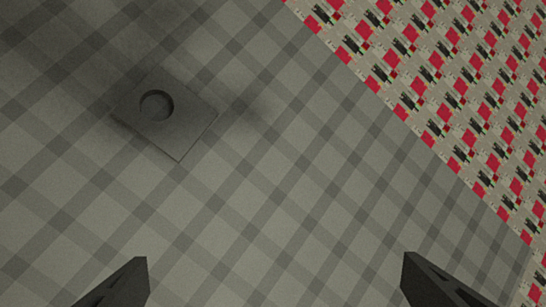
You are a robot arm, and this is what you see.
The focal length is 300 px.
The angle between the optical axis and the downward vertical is 19°.
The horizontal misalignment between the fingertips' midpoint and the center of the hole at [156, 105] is 12.7 cm.
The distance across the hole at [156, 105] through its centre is 3.2 cm.
